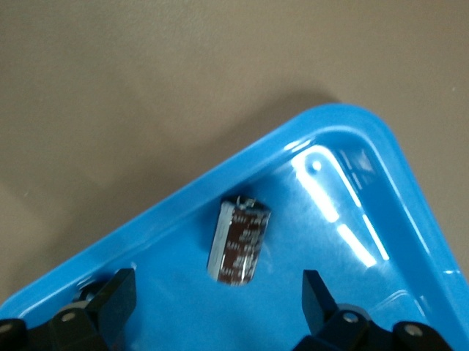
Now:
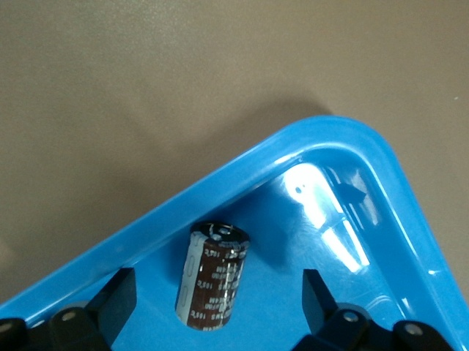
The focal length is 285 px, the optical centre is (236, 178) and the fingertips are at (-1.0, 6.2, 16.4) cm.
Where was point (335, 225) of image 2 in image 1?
[349, 209]
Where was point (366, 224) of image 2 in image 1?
[378, 212]
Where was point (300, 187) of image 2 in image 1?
[314, 168]
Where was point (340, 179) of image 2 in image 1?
[349, 161]
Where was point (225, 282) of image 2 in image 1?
[250, 244]
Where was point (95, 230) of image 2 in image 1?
[138, 204]
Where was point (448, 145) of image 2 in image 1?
[448, 132]
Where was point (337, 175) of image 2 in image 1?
[347, 157]
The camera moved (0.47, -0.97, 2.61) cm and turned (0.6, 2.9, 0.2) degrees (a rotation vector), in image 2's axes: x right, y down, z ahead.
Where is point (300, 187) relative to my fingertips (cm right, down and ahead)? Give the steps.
Match in image 1: (314, 168)
Lens distortion: small
Without the rotation = (314, 168) rotated by (-0.6, -2.9, -0.2) degrees = (299, 171)
Shift in y = 171 - 187 = -16 px
Pixels from centre = 171 - 178 = -7 px
Depth = (focal length · move down - pixels from centre · move ahead) / shift = (285 · (-0.97) - (-7) · 2.61) / (-16) = (-276.45 - (-18.27)) / (-16) = -258.18 / (-16) = 16.1 cm
Right of the camera = (x - centre x) · depth / focal length = (300 - 236) · 16.1 / 285 = 3.6 cm
Down from the camera = (y - centre y) · depth / focal length = (187 - 178) · 16.1 / 285 = 0.5 cm
From the fingertips = (right, down, depth) - fingertips = (3.6, 0.5, 16.1) - (-1.0, 6.2, 16.4) = (4.6, -5.7, -0.3) cm
Between the fingers? no
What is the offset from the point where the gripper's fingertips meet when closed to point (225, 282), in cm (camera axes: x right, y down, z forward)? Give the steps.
Match in image 1: (250, 244)
Lens distortion: small
Without the rotation = (250, 244) rotated by (-0.6, -2.9, -0.2) degrees = (236, 247)
Shift in y = 247 - 282 = -35 px
Pixels from centre = 247 - 178 = 69 px
Depth = (focal length · move down - pixels from centre · move ahead) / shift = (285 · (-0.97) - 69 · 2.61) / (-35) = (-276.45 - 180.09) / (-35) = -456.54 / (-35) = 13.0 cm
Right of the camera = (x - centre x) · depth / focal length = (225 - 236) · 13.0 / 285 = -0.5 cm
Down from the camera = (y - centre y) · depth / focal length = (282 - 178) · 13.0 / 285 = 4.7 cm
From the fingertips = (right, down, depth) - fingertips = (-0.5, 4.7, 13.0) - (-1.0, 6.2, 16.4) = (0.5, -1.5, -3.4) cm
Between the fingers? maybe
